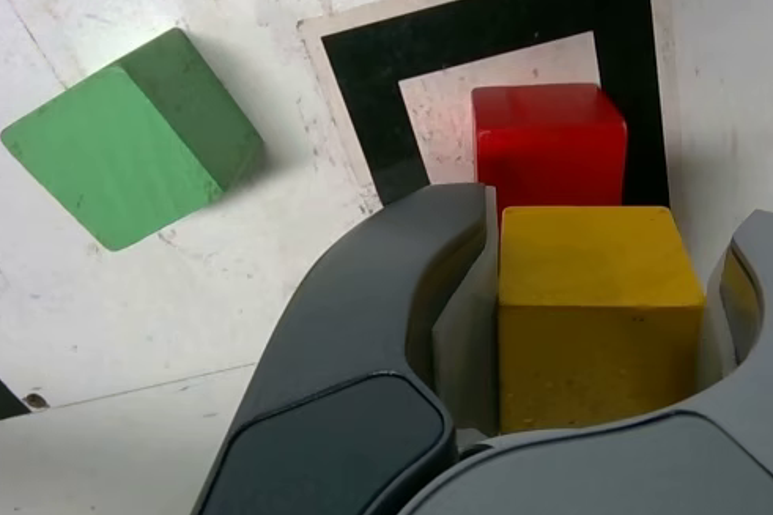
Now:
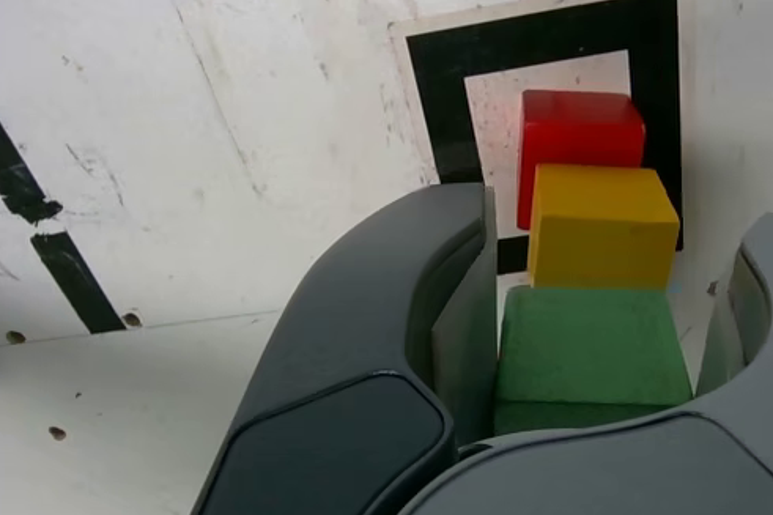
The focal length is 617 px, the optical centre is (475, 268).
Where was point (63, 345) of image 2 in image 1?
out of view
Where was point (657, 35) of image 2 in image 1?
[626, 10]
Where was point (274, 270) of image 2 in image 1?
[199, 328]
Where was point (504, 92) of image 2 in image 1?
[449, 94]
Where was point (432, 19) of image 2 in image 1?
[350, 13]
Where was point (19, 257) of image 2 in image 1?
out of view
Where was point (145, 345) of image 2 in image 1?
[57, 429]
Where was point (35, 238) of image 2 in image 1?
out of view
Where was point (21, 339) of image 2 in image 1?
out of view
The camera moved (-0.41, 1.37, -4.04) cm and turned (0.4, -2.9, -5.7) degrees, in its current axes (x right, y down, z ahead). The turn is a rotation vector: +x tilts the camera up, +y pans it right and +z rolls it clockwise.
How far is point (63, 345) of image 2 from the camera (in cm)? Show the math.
Same point in image 1: out of view, so can't triangulate
Depth ≈ 31.0 cm
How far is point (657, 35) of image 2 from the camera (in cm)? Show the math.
Same point in image 1: (626, 10)
Lens distortion: small
Corrected for the turn = (626, 10) rotated by (-0.4, 2.9, 5.7) degrees = (684, 29)
Parallax in x = 684 − 657 = 27 px
Pixels from centre = 684 − 475 = 209 px
Depth = (focal length × move right − pixels from centre × move ahead) ÷ parallax = (617 × (-0.41) − 209 × (-4.04)) ÷ 27 = (-252.97 − (-844.36)) ÷ 27 = 591.39 ÷ 27 = 21.9 cm
